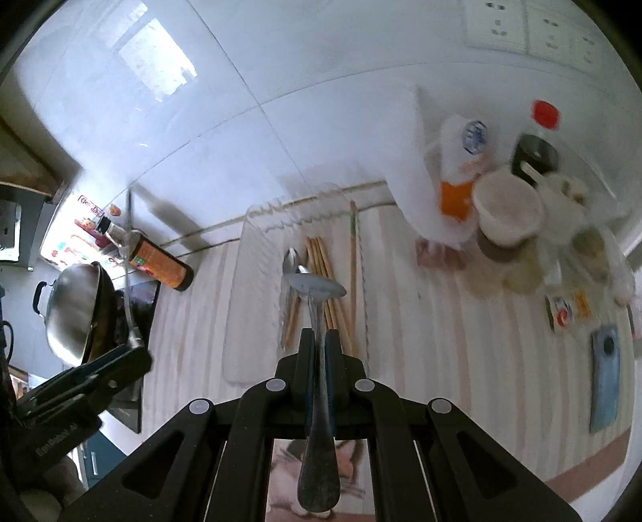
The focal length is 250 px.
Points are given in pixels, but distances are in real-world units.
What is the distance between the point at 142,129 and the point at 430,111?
0.40 meters

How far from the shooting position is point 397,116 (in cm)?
24.9

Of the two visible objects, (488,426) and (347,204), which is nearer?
(488,426)

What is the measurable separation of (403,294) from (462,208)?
5.82 inches

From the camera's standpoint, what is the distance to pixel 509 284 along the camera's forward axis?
0.27 m

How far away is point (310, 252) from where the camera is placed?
409mm

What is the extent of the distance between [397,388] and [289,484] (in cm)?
21.4

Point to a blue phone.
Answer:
(606,374)

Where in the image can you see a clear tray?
(257, 281)

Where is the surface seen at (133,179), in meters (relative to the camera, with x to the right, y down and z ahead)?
(-0.341, -0.169, 0.331)

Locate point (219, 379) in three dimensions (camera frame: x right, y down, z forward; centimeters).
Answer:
(-17.3, 18.1, 36.9)

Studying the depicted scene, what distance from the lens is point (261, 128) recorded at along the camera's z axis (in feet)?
0.92

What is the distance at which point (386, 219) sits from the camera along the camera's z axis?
38.9cm

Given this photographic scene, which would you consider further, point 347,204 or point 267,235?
point 267,235

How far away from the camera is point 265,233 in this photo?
46.9 cm

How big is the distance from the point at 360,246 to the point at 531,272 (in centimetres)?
27.3

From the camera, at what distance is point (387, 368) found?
0.968 feet

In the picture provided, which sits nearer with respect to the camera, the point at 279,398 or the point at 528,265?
the point at 279,398

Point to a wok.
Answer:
(72, 309)

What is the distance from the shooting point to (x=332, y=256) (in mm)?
396
